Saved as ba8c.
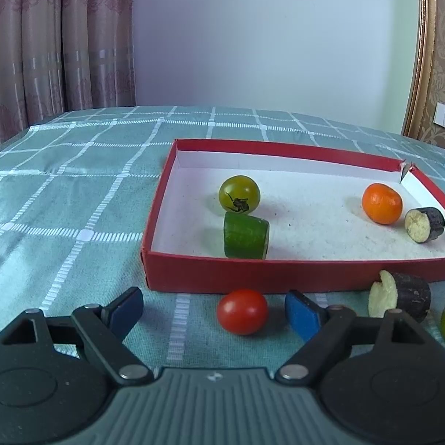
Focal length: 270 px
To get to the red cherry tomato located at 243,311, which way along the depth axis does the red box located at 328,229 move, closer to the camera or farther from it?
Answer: Closer.
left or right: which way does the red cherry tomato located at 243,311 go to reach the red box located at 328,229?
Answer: Right.
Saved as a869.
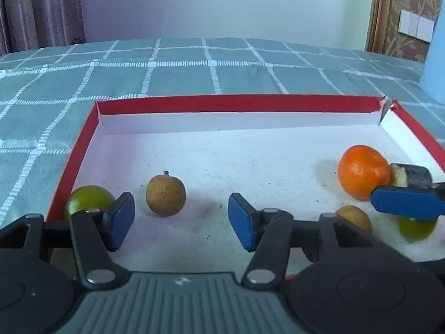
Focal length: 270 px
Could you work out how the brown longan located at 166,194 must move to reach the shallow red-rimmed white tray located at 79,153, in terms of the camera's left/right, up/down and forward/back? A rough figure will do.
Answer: 6 cm to the left, 2 cm up and 3 cm forward.
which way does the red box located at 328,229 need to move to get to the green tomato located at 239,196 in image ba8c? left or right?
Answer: Left.
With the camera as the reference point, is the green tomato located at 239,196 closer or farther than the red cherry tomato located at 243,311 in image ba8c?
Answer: Farther.
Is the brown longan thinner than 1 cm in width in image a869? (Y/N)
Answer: N.
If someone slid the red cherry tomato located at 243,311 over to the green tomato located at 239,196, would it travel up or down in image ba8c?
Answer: Up.
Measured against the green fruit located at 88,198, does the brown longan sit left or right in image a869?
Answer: Right.
